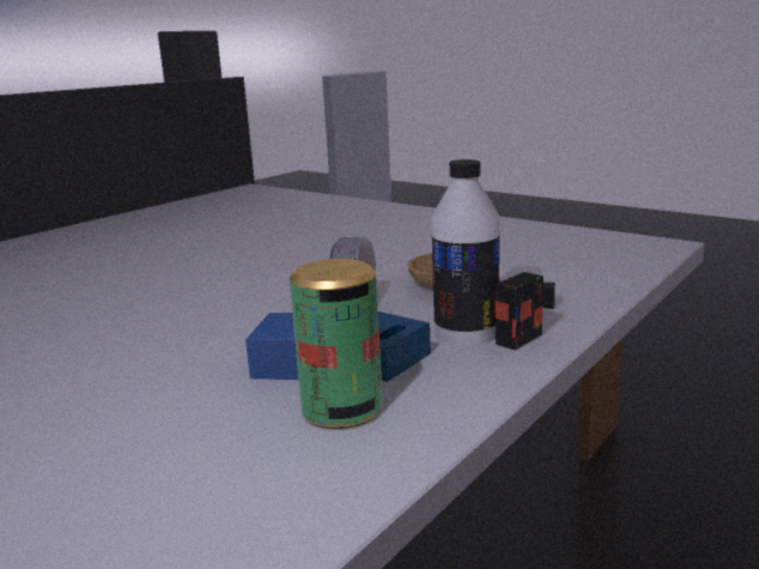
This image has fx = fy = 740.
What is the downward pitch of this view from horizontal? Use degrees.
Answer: around 19°
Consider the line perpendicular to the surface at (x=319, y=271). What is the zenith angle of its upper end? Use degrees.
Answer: around 0°
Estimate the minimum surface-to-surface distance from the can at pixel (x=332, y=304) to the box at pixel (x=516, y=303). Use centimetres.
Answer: around 15.3 cm
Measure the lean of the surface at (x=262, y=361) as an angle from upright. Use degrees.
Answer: around 0°
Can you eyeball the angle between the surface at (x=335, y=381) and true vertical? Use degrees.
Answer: around 0°
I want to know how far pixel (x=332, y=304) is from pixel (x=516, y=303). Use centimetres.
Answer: around 21.7 cm
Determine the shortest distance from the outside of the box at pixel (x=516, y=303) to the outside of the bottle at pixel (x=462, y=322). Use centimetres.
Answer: around 0.8 cm
